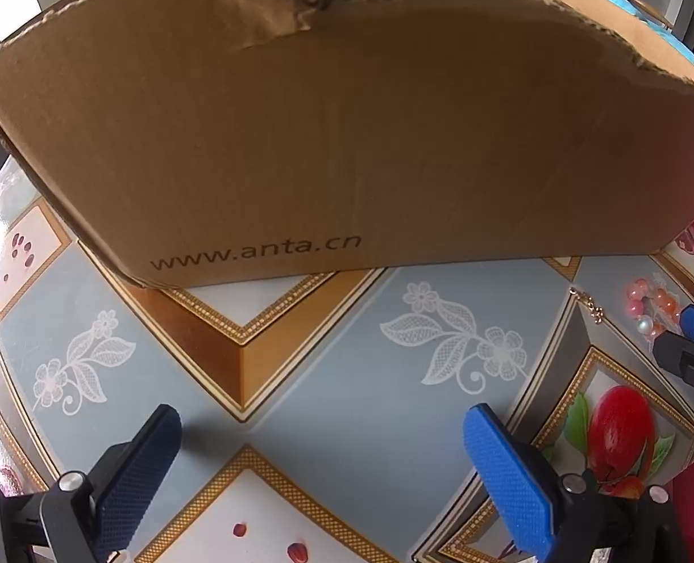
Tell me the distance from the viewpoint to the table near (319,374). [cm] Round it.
Somewhere near 12cm.
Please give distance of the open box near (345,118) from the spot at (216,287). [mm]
Close to 89mm.
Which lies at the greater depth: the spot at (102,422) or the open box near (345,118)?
The spot at (102,422) is the more distant one.
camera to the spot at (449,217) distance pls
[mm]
Roughly 115mm.
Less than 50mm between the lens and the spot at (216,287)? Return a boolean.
False
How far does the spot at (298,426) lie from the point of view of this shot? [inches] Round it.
I'd estimate 4in.
